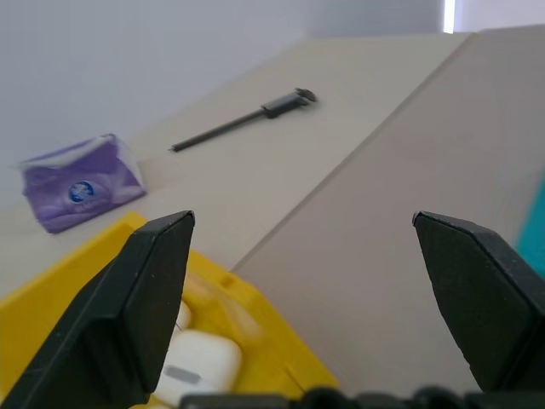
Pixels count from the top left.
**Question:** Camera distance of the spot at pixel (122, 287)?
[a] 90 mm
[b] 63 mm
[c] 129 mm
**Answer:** [b] 63 mm

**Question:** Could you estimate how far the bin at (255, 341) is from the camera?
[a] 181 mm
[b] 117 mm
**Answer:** [a] 181 mm

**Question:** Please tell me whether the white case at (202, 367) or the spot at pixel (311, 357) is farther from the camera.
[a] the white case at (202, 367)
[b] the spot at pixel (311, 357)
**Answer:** [a] the white case at (202, 367)

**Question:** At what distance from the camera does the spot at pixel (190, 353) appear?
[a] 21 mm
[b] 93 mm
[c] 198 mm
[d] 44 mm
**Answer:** [c] 198 mm

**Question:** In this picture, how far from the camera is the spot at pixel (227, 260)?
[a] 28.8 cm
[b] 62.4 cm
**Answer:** [a] 28.8 cm

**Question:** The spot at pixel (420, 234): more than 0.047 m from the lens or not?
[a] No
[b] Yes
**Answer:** [b] Yes

